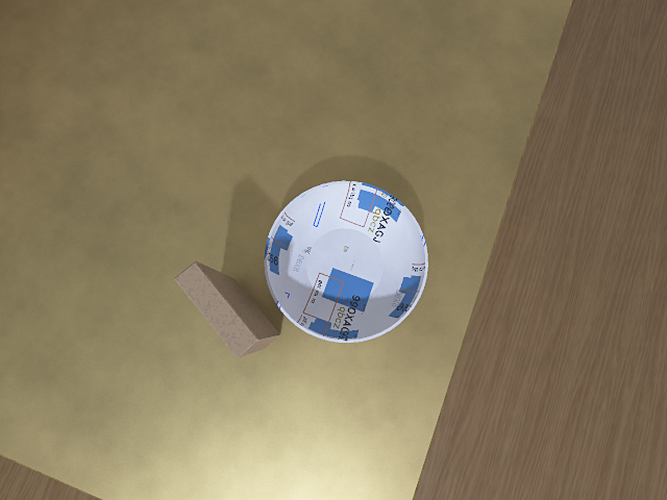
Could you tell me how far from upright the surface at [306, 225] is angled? 54°
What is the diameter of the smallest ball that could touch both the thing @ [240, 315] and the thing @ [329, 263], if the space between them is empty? 16 mm
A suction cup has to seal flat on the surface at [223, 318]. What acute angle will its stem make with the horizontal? 90°
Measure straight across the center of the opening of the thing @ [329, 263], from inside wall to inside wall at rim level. 117 mm
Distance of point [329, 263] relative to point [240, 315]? 111 mm
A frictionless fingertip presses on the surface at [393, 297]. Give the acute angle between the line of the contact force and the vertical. 39°
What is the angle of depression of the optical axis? 79°
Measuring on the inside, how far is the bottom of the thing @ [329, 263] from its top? 35 mm
